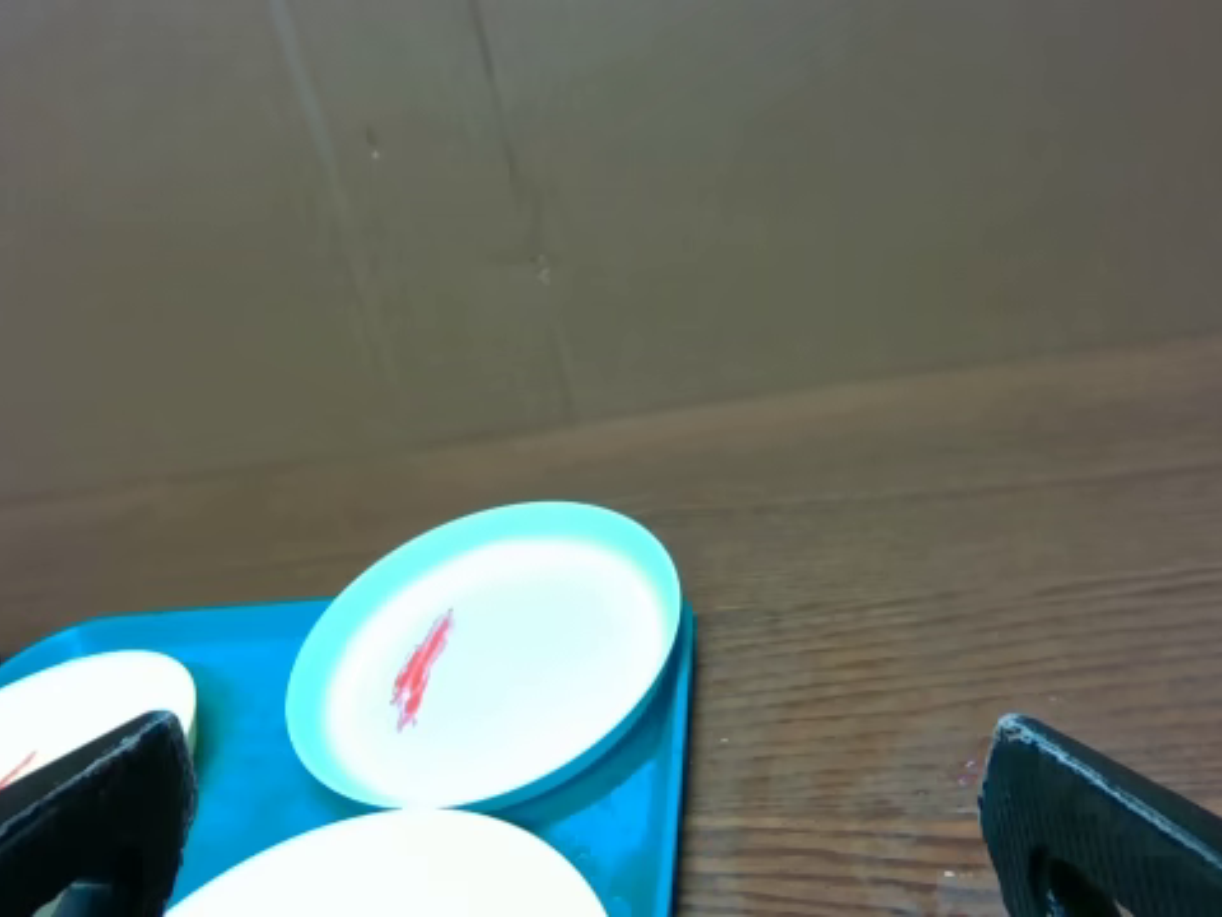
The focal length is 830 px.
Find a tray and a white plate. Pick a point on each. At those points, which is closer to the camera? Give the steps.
Tray: at (609, 816), depth ~ 30.6 cm
White plate: at (479, 661), depth ~ 39.2 cm
Compare the depths: 30.6 < 39.2
Answer: tray
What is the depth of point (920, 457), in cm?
48.9
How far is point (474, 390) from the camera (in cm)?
66.7
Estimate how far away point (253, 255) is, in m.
0.651
